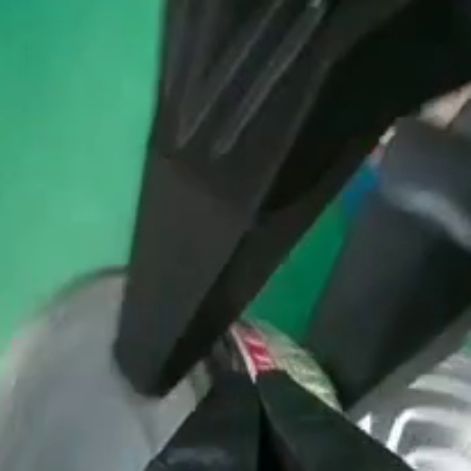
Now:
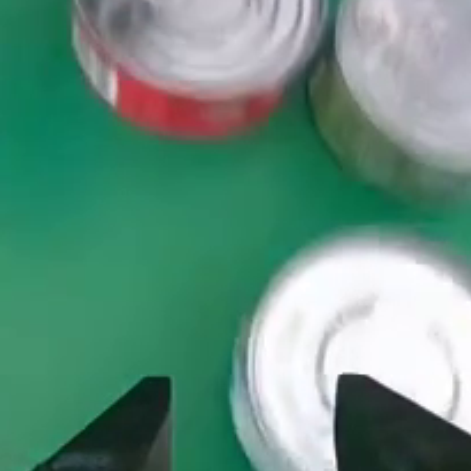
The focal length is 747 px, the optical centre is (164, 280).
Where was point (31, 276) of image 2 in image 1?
out of view
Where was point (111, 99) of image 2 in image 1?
out of view
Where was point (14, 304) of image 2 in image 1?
out of view
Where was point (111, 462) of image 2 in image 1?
on the gripper
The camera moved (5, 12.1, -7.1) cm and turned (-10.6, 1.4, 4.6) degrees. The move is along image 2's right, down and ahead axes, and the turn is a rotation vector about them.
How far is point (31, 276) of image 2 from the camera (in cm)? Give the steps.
Same point in image 1: out of view, so can't triangulate
Depth by eye ≈ 23.3 cm
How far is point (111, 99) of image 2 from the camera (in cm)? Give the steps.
Same point in image 1: out of view, so can't triangulate
Depth by eye ≈ 25.0 cm
